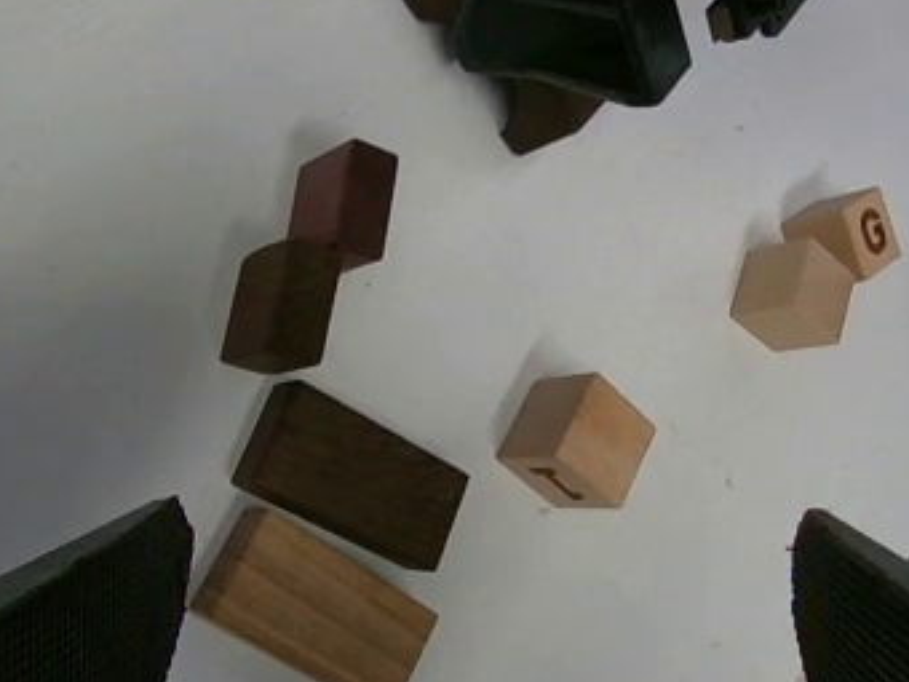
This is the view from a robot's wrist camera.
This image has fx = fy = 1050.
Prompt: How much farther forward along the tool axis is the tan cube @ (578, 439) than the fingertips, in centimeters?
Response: It's 10.2 centimeters.

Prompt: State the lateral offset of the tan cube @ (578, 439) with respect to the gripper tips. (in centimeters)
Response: Something like 2.0 centimeters right.

